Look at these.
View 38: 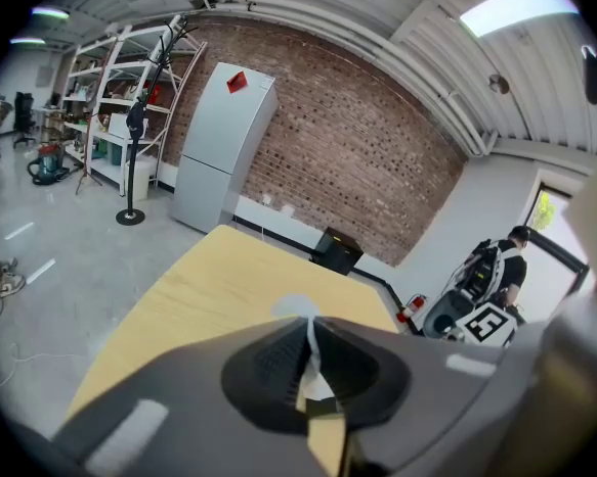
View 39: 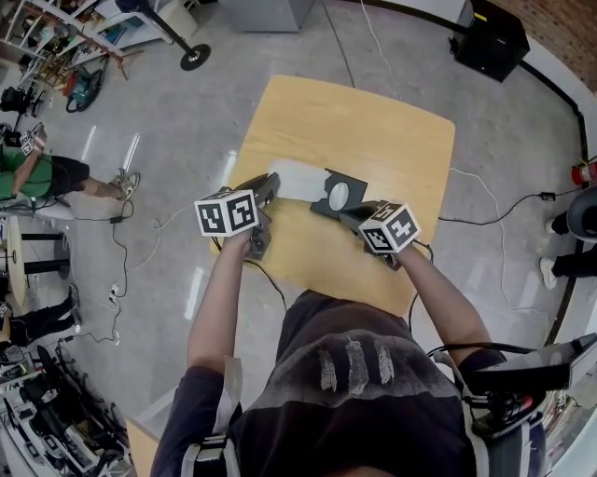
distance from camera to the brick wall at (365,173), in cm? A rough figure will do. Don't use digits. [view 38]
One hundred seventy-two centimetres.
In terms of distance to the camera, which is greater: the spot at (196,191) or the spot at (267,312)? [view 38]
The spot at (196,191).
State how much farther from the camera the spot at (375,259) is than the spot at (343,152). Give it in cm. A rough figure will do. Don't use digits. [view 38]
Sixty-one centimetres.
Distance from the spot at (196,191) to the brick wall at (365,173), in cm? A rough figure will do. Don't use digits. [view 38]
One hundred eighty-three centimetres.
